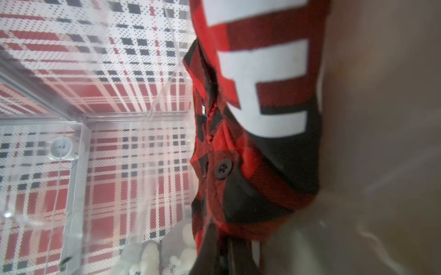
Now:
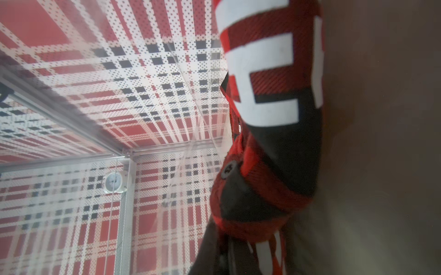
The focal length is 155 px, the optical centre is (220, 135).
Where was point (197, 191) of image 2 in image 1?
[161, 163]
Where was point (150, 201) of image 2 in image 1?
[107, 171]
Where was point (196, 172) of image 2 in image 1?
[160, 144]
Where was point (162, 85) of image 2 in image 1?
[122, 39]
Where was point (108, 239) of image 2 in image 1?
[55, 210]
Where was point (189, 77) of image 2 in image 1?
[154, 35]
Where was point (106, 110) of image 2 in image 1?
[48, 60]
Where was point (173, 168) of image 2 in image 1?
[135, 138]
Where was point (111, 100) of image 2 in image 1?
[55, 46]
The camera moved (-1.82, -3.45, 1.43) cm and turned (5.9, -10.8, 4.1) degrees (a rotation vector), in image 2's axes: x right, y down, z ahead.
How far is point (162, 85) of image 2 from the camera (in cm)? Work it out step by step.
In image 1: (122, 39)
Lens distortion: small, but non-square pixels can throw off triangulation
Depth ≈ 42.2 cm
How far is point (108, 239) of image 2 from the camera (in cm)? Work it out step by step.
In image 1: (55, 210)
Lens distortion: small, but non-square pixels can throw off triangulation
Depth ≈ 58.8 cm
